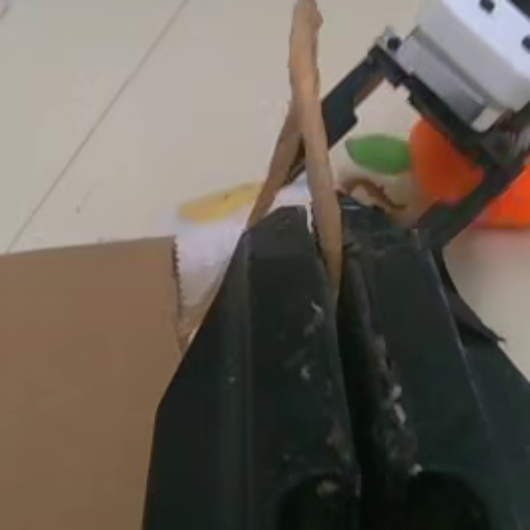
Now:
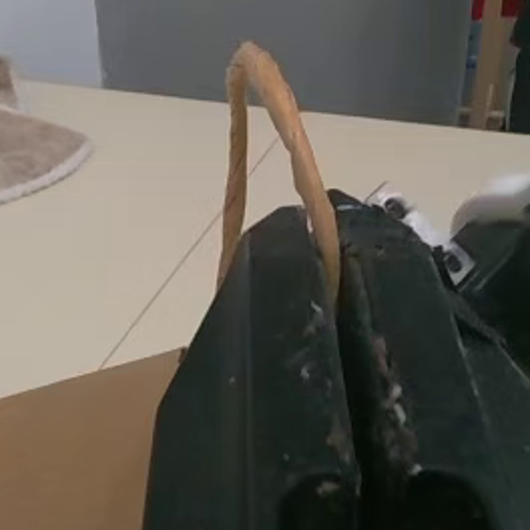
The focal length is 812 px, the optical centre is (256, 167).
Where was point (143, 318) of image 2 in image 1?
[71, 170]
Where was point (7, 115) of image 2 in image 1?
out of view
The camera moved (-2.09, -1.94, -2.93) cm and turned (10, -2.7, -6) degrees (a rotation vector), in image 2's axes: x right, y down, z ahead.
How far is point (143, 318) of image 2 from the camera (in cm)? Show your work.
Same point in image 1: (71, 170)
Lens distortion: small
Without the rotation = (71, 170) rotated by (-10, 2.7, 6) degrees = (102, 295)
Parallax in x = 102 − 143 = -41 px
Pixels from centre = 102 − 256 = -154 px
Depth = (focal length × move right − pixels from centre × move ahead) / parallax = (812 × (-2.09) − (-154) × (-2.93)) / (-41) = (-1697.08 − 451.22) / (-41) = -2148.3 / (-41) = 52.4 cm
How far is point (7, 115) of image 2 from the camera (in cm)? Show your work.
Same point in image 1: out of view, so can't triangulate
Depth ≈ 78.0 cm
